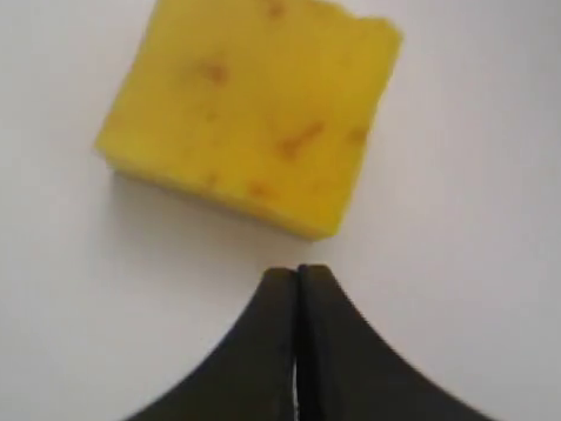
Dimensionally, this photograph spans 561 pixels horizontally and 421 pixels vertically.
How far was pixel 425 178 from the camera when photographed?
34.1 cm

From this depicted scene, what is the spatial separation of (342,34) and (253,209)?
3.70 inches

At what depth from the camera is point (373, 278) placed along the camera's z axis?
0.331m

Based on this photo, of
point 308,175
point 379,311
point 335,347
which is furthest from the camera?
point 379,311

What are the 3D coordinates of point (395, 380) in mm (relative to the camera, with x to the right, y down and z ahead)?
(15, 22, 75)

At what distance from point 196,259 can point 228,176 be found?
7.2cm

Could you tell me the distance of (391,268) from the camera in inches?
13.12

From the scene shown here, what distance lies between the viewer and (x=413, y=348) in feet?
1.085

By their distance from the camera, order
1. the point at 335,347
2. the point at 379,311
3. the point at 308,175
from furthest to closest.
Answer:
1. the point at 379,311
2. the point at 308,175
3. the point at 335,347

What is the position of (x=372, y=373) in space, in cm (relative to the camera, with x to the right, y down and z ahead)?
(1.2, 2.1, 7.7)

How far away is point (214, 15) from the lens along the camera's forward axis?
26.7 centimetres

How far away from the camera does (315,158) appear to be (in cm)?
26.6

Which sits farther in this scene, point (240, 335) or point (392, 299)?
point (392, 299)

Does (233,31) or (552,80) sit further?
(552,80)

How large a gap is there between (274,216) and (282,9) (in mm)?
98

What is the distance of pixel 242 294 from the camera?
319 mm

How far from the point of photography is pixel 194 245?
1.041 feet

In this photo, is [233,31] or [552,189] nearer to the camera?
[233,31]

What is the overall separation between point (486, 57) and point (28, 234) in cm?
28.3

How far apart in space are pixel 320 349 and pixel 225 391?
0.69 inches

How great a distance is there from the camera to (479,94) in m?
0.350

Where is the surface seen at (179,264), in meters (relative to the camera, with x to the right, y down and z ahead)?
(-0.054, 0.029, 0.315)

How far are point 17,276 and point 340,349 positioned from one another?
261mm
